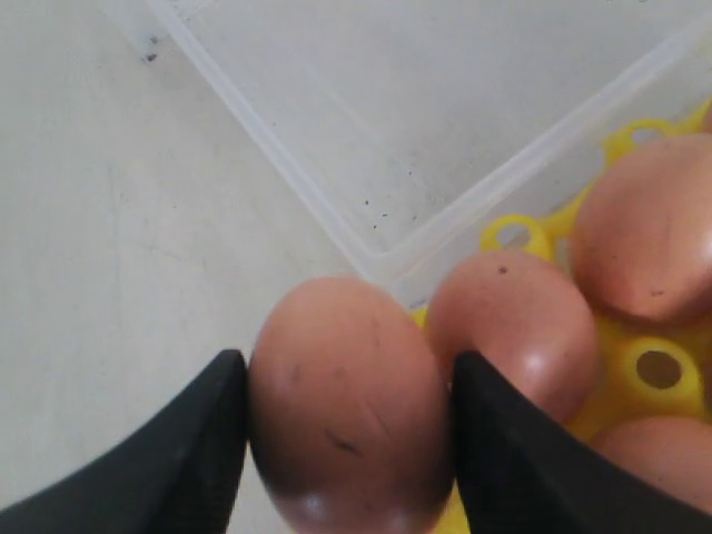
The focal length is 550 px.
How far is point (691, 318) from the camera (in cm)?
13.0
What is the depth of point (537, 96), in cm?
22.9
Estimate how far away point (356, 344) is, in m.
0.106
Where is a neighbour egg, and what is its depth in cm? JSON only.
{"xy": [512, 335], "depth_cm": 11.8}
